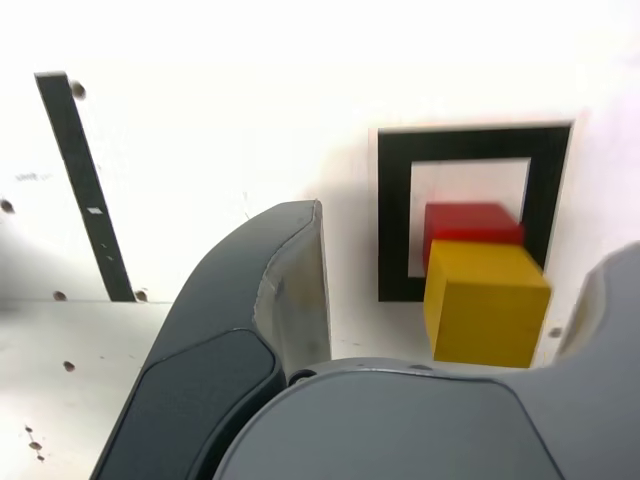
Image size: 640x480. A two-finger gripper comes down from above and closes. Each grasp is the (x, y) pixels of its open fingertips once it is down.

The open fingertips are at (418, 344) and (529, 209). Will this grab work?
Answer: Yes

